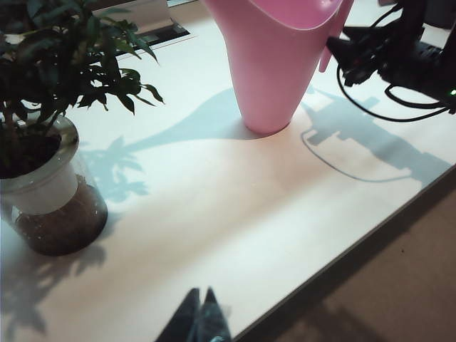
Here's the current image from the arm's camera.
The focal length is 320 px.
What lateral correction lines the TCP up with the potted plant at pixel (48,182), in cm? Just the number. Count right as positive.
-16.9
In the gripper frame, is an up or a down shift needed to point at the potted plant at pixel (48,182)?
down
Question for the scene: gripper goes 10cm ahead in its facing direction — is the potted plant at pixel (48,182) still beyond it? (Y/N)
Y
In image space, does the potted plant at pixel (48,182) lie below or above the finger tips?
above
